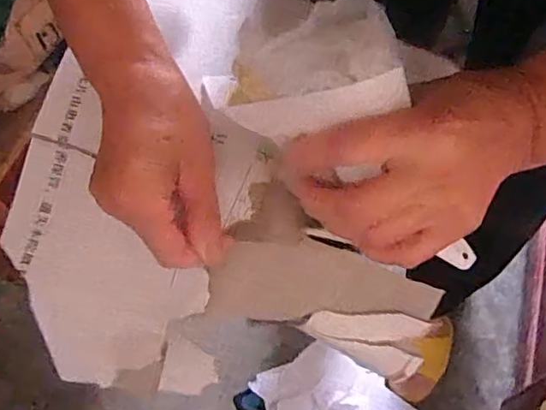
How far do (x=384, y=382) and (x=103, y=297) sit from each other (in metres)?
0.709

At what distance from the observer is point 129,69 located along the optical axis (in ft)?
0.997

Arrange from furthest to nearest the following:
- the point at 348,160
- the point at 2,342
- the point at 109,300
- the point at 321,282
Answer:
the point at 2,342 → the point at 321,282 → the point at 109,300 → the point at 348,160

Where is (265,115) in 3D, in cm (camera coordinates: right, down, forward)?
(-0.4, -4.4, 28.7)

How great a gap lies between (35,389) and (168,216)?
2.852 feet

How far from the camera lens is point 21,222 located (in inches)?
14.89

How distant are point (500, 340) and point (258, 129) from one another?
850 mm

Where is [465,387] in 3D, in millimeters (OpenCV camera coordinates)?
(318, 302, 965)

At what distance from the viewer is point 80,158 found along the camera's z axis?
1.240 ft

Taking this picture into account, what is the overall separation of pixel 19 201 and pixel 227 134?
151 millimetres

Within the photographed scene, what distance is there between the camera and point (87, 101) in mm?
375

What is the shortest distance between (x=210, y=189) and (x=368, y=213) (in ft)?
0.295

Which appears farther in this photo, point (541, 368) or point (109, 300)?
point (541, 368)

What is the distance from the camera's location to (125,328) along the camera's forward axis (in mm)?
356

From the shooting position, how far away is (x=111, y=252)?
1.226 ft

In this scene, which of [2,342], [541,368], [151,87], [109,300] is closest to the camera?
[151,87]

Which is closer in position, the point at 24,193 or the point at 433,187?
the point at 433,187

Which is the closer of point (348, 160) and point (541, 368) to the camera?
point (348, 160)

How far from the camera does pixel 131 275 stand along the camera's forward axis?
364 millimetres

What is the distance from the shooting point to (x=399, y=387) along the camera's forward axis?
960 millimetres

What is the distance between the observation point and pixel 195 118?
1.026 feet

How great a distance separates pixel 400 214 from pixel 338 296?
182mm

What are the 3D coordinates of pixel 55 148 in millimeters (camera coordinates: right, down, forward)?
(-143, -37, 377)
